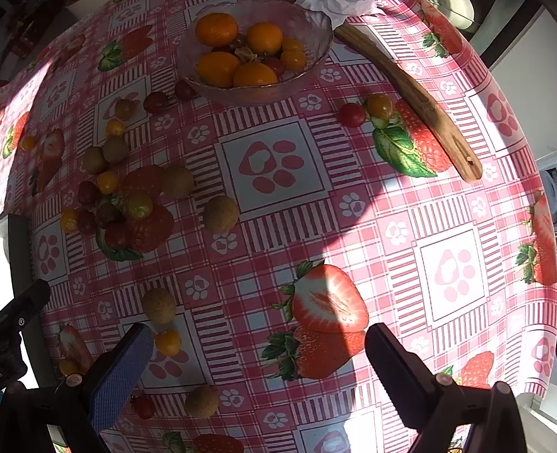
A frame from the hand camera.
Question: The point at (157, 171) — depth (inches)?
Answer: approximately 8 inches

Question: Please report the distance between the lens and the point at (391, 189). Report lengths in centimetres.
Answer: approximately 18 centimetres

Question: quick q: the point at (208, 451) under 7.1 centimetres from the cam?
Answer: nope

